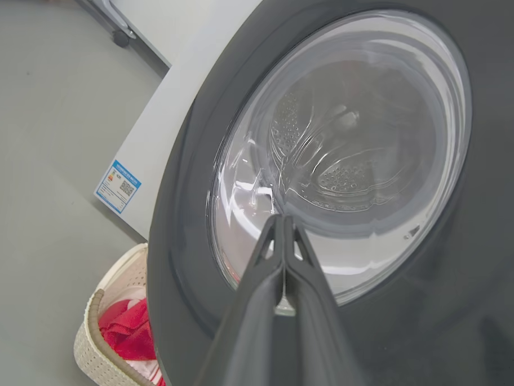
Quick check: width of the blue label at (x=118, y=186)?
[A] 14 mm
[B] 65 mm
[C] 39 mm
[D] 24 mm

[B] 65 mm

Tell me the distance from the viewpoint to the blue label at (x=118, y=186).
[A] 517 mm
[B] 747 mm

[A] 517 mm

